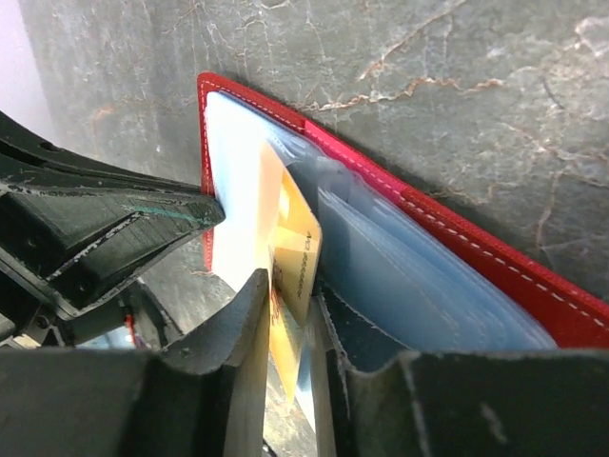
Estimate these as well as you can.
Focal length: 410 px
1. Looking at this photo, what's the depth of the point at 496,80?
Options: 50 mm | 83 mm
83 mm
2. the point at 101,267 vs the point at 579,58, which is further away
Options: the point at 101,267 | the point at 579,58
the point at 101,267
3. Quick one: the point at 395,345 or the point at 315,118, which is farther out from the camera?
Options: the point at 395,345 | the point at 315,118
the point at 315,118
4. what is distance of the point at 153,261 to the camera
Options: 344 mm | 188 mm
188 mm
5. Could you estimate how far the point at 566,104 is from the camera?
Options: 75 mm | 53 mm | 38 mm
75 mm
